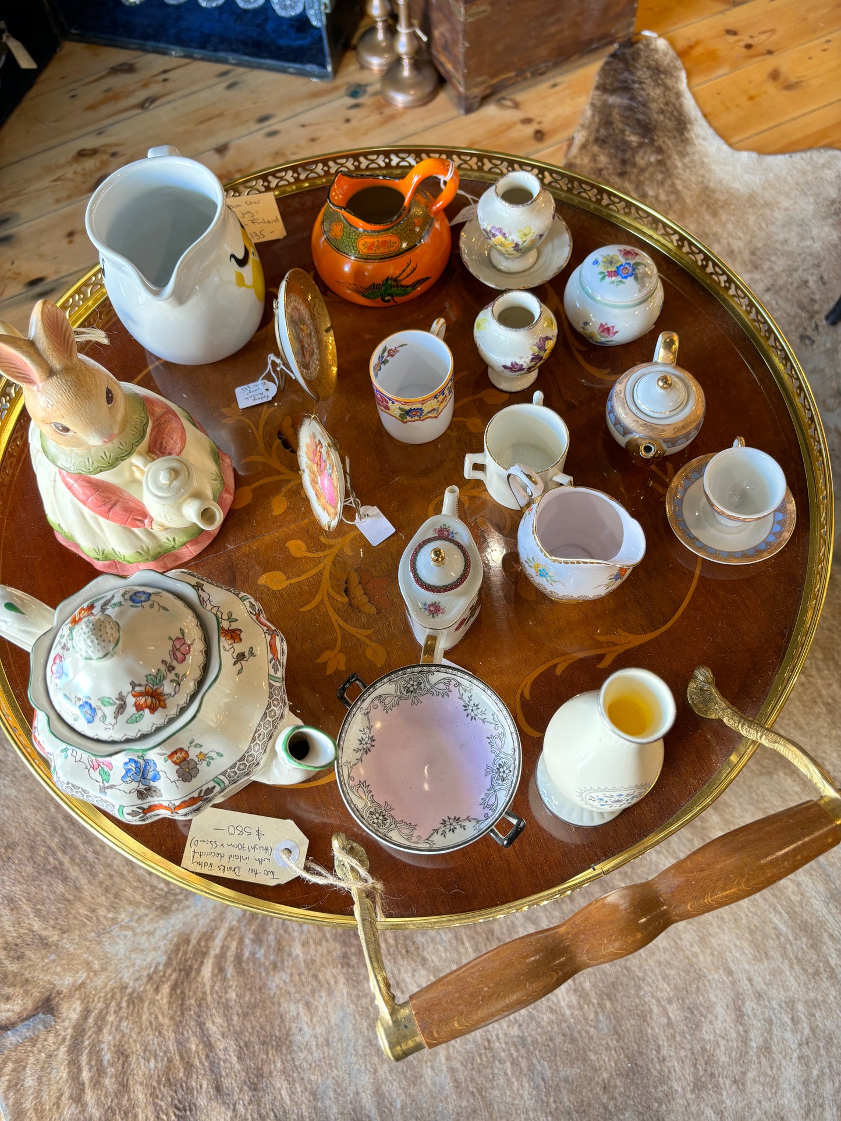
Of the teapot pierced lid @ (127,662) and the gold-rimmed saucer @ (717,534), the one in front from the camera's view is the teapot pierced lid.
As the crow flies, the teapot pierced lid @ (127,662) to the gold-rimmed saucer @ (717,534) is 17.7 inches.
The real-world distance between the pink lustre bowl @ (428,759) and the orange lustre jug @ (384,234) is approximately 16.1 inches.
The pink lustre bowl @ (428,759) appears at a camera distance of 27.3 inches.
